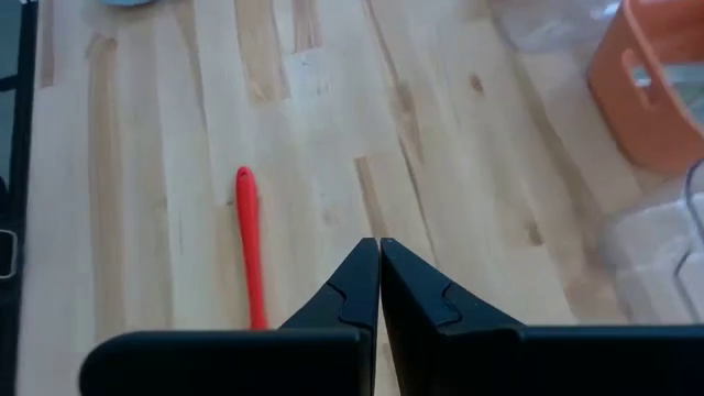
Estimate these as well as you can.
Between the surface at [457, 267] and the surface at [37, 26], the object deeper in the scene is the surface at [37, 26].
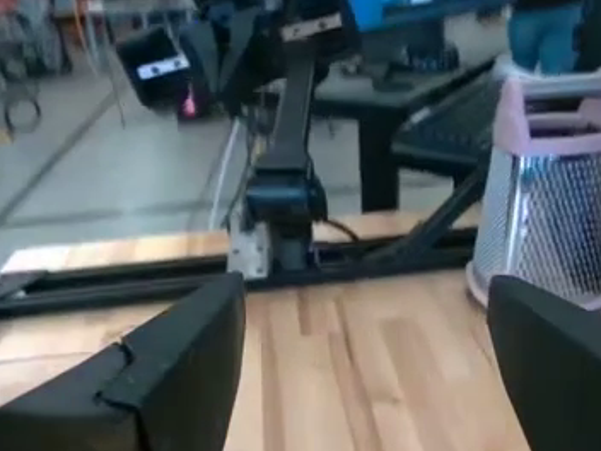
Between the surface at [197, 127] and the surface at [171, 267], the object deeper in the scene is the surface at [197, 127].
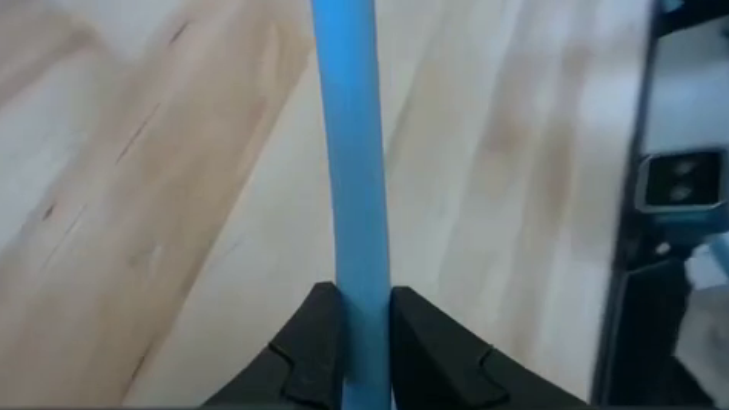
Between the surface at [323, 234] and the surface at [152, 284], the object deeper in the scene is the surface at [323, 234].
